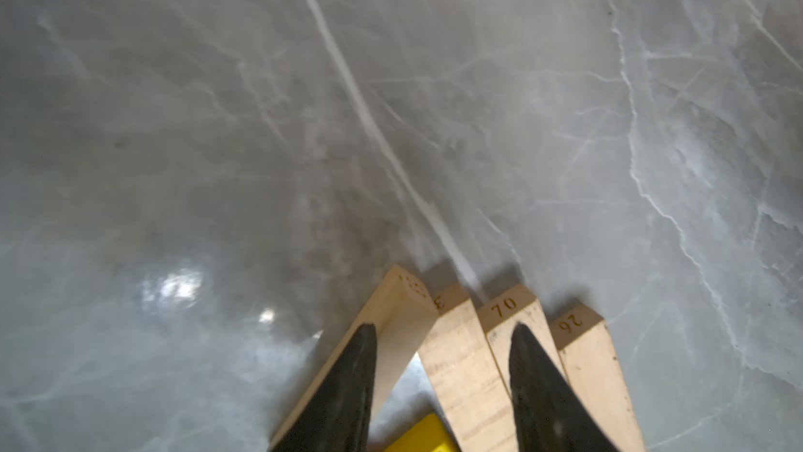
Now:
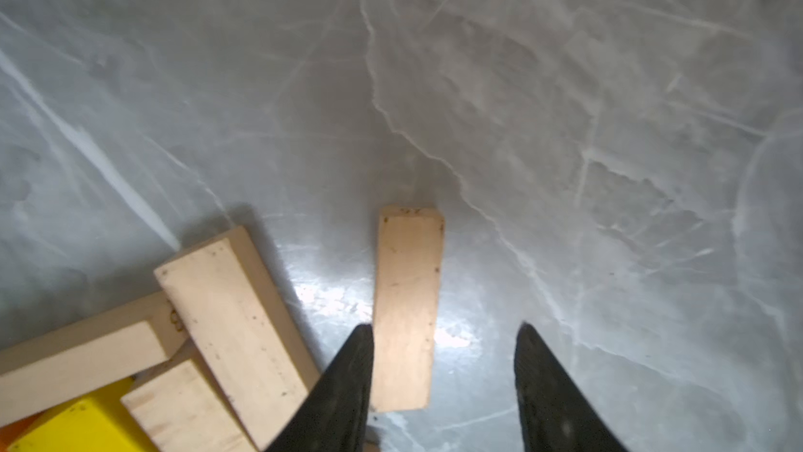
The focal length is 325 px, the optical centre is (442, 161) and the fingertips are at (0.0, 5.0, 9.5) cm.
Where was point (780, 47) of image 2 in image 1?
out of view
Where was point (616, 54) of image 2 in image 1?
[783, 129]
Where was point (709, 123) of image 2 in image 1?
out of view
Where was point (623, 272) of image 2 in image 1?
[777, 303]
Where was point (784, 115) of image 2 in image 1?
out of view
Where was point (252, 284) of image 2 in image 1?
[552, 336]
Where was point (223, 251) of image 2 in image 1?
[536, 310]
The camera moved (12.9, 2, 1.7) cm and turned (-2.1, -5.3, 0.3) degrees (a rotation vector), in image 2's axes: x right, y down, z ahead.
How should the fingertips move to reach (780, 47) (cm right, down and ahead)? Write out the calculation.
In image 1: out of view, so can't triangulate
Depth by eye ≈ 16.3 cm
Right of the camera ≈ 17.0 cm
Down from the camera ≈ -5.4 cm
From the fingertips = (right, down, depth) - fingertips = (17.0, -5.4, 16.3) - (0.0, 5.0, 9.5) = (17.0, -10.4, 6.8) cm
Between the fingers? no
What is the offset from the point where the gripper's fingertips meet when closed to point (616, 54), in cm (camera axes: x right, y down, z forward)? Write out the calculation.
In image 1: (783, 129)
Lens distortion: small
Corrected for the turn = (783, 129) rotated by (2.1, 5.3, -0.3) degrees = (855, 111)
Disparity in x = 855 - 616 = 239 px
Pixels from centre = 855 - 442 = 413 px
Depth = (focal length × move right - pixels from centre × move ahead) / disparity = (325 × 12.9 - 413 × 1.7) / 239 = (4192.5 - 702.1) / 239 = 3490.4 / 239 = 14.6 cm
Right of the camera ≈ 7.8 cm
Down from the camera ≈ -4.5 cm
From the fingertips = (right, down, depth) - fingertips = (7.8, -4.5, 14.6) - (0.0, 5.0, 9.5) = (7.8, -9.5, 5.1) cm
Between the fingers? no
